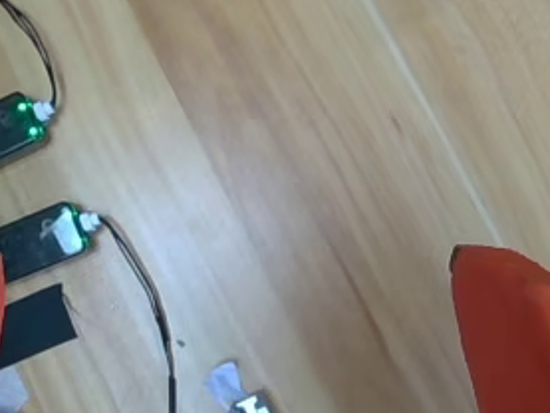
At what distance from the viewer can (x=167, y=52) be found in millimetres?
337

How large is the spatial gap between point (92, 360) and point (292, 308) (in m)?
0.09

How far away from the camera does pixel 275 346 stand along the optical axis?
0.33 m

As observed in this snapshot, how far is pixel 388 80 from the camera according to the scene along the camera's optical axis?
0.33 meters

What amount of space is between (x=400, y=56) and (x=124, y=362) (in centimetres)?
17.4

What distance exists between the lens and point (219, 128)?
334 mm

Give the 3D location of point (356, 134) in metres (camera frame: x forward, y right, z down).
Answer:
(0.332, 0.033, -0.030)

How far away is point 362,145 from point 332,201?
26mm

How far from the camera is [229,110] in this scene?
33.4 centimetres

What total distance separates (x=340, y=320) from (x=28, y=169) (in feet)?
0.49

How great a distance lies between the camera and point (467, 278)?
0.465 ft

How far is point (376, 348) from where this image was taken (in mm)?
325

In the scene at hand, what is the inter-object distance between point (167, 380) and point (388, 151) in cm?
13.3

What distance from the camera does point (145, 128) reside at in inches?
13.18

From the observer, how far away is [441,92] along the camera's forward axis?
33.2cm

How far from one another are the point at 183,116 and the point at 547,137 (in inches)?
5.91

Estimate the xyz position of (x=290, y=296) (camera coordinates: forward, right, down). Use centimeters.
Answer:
(32.8, 0.6, 3.8)

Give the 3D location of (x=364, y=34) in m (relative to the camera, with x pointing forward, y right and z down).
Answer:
(0.335, 0.037, -0.072)
